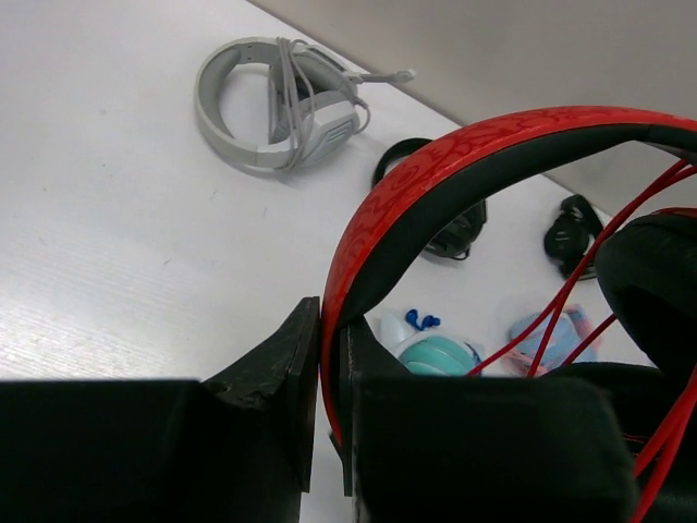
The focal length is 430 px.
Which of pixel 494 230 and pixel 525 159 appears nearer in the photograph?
pixel 525 159

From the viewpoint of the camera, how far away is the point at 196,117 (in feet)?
1.762

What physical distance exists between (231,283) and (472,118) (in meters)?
0.497

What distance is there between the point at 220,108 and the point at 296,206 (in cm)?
16.1

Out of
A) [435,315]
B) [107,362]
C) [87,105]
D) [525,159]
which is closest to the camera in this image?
[525,159]

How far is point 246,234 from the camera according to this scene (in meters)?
0.517

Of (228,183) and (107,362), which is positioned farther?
(228,183)

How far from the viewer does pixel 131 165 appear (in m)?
0.484

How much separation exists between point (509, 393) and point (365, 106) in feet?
1.896

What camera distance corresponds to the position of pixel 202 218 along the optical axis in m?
0.500

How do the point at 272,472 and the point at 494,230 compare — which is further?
the point at 494,230

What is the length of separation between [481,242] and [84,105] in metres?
0.568

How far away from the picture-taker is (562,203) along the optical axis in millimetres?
748

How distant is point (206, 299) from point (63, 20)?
377mm

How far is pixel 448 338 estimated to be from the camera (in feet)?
1.678

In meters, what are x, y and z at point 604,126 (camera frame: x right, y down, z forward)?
(0.064, -0.035, 0.106)

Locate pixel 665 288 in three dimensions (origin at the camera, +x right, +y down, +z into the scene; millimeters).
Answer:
(104, 8, 139)

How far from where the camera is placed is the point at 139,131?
500mm

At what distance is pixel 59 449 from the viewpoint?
3.6 cm

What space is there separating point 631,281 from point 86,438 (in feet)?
0.565

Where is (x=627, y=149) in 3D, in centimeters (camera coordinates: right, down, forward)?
(46.3, -19.2, 70.2)

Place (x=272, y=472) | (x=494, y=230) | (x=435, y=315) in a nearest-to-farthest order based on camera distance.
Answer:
(x=272, y=472) → (x=435, y=315) → (x=494, y=230)

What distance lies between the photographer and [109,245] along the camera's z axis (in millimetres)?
448
